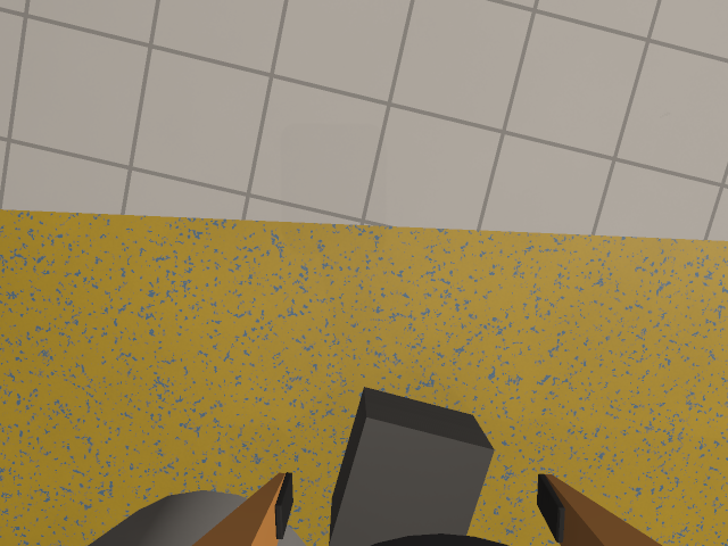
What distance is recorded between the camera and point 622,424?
0.165 metres

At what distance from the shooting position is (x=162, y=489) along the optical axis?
163 mm

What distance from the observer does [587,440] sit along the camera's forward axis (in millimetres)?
165

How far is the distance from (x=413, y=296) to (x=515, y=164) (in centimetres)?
5.5

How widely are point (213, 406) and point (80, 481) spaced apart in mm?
54

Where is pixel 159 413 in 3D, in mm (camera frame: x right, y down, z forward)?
(-70, 48, 159)

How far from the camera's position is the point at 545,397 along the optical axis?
16.3 cm

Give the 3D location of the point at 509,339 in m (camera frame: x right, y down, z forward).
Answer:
(0.050, 0.023, 0.160)

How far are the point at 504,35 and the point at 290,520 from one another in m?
0.179

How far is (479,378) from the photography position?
161mm

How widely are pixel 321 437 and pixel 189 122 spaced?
0.373 feet

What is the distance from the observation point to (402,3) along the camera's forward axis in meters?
0.146

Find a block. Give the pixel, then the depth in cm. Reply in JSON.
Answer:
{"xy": [407, 471], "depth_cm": 13.9}

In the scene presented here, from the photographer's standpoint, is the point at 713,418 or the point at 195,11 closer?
the point at 195,11

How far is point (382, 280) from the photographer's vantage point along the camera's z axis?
0.512ft

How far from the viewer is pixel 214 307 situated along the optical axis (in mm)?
155
